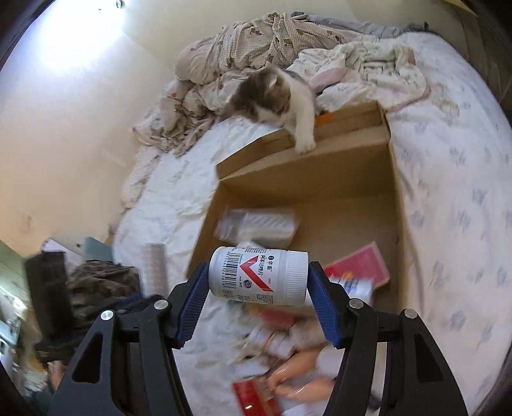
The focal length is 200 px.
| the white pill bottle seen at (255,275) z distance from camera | 0.11 metres |
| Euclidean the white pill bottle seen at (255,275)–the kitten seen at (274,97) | 0.19 metres |
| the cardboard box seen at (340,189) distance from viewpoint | 0.26 metres |
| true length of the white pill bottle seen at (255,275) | 0.06 metres |
